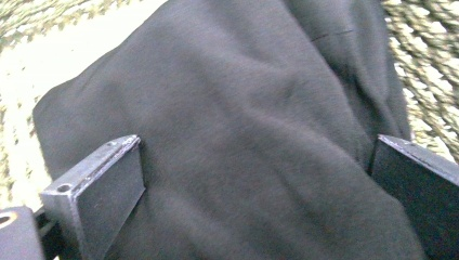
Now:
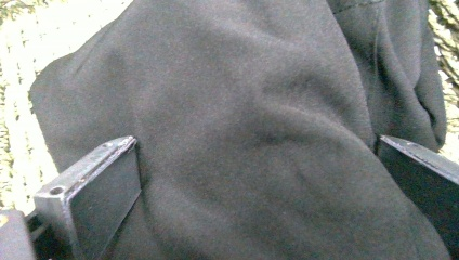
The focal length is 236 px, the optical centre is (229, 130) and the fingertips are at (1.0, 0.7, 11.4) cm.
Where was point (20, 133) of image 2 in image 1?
[19, 157]
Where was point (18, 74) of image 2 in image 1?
[18, 99]
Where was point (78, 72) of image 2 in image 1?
[78, 95]
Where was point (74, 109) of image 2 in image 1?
[75, 128]
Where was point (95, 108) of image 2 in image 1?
[95, 127]
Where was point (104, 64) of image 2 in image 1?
[104, 88]
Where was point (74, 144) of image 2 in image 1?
[73, 160]
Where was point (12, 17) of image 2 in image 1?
[11, 46]
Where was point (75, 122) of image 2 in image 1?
[75, 140]
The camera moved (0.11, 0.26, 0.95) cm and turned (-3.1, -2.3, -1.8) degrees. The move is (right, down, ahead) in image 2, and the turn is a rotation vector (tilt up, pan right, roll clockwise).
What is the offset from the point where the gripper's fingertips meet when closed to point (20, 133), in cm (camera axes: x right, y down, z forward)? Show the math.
Match in image 1: (19, 157)
Lens distortion: small, but the shift is too small to rely on once the turn is undone
Depth ≈ 15.1 cm
Right of the camera ≈ -13.6 cm
Down from the camera ≈ 0.2 cm
Offset = (right, down, depth) - fingertips = (-13.6, 0.2, 15.1) - (1.0, 0.7, 11.4) = (-14.6, -0.5, 3.7) cm
Between the fingers? no
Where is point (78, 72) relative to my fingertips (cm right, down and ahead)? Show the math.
Match in image 1: (78, 95)
Lens distortion: small
Without the rotation = (78, 95) rotated by (3.1, 2.3, 1.8) degrees = (91, 78)
Parallax in x = 91 - 78 = 13 px
Pixels from centre = 91 - 229 = -138 px
Depth = (focal length × move right - pixels from centre × move ahead) / parallax = (236 × 0.11 - (-138) × 0.95) / 13 = (25.96 - (-131.1)) / 13 = 157.06 / 13 = 12.1 cm
Right of the camera ≈ -7.9 cm
Down from the camera ≈ -3.0 cm
Offset = (right, down, depth) - fingertips = (-7.9, -3.0, 12.1) - (1.0, 0.7, 11.4) = (-8.9, -3.7, 0.7) cm
Between the fingers? no
